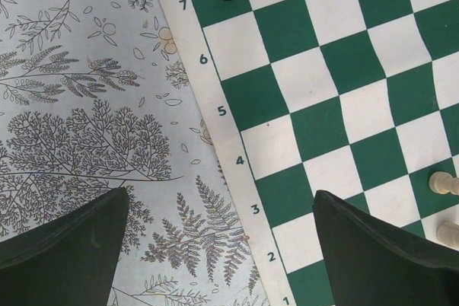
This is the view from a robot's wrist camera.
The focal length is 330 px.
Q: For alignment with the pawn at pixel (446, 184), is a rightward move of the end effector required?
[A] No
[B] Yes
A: [B] Yes
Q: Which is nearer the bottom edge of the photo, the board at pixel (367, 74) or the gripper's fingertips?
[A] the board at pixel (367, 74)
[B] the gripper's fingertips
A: [B] the gripper's fingertips
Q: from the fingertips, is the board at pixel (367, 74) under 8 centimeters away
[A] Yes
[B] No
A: [B] No
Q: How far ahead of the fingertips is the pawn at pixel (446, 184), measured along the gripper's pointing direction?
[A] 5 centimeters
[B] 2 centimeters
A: [A] 5 centimeters
